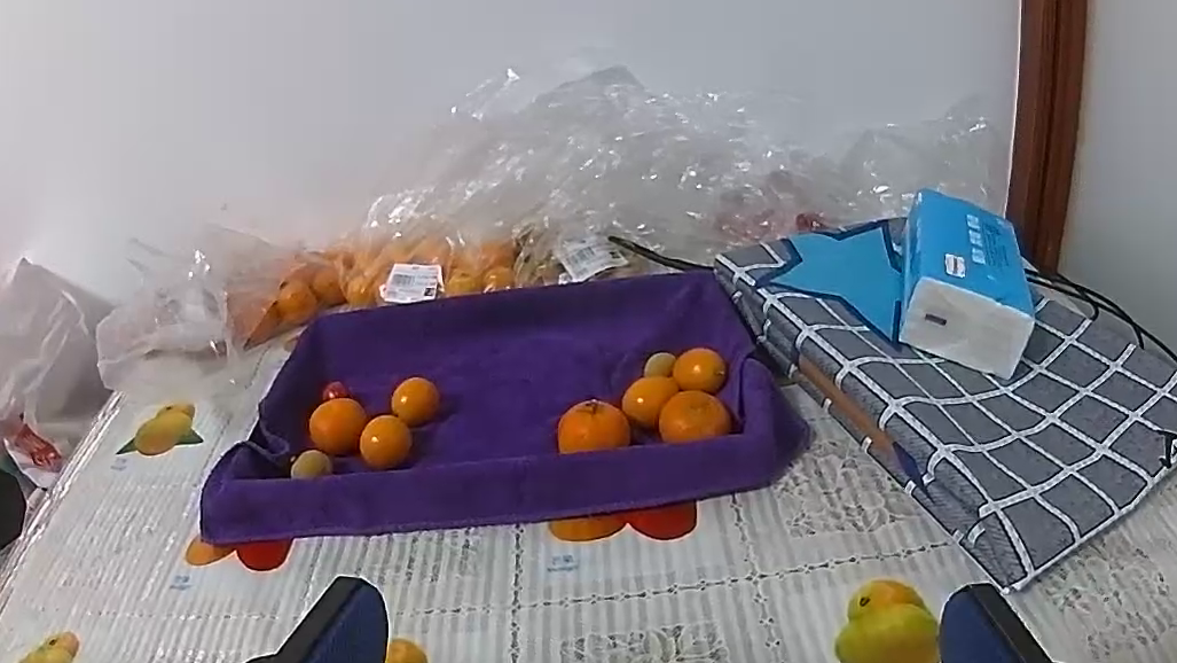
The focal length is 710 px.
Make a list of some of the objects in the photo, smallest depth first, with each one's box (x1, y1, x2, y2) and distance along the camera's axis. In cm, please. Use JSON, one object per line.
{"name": "orange fruit", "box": [235, 539, 291, 572], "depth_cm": 36.9}
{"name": "orange fruit", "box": [548, 514, 627, 543], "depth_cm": 38.5}
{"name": "orange fruit", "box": [557, 400, 630, 453], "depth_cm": 40.1}
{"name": "orange fruit", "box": [658, 390, 732, 443], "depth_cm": 40.2}
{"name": "orange fruit", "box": [359, 414, 413, 470], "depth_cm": 41.4}
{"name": "orange fruit", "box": [308, 397, 368, 458], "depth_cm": 42.5}
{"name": "orange fruit", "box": [621, 375, 681, 431], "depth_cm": 43.0}
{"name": "orange fruit", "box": [672, 348, 727, 393], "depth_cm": 44.4}
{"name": "orange fruit", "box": [391, 376, 440, 428], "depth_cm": 44.7}
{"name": "purple tray", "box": [201, 272, 808, 544], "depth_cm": 51.1}
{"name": "orange fruit", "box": [275, 278, 320, 325], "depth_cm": 58.7}
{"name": "orange fruit", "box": [309, 263, 345, 306], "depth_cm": 61.5}

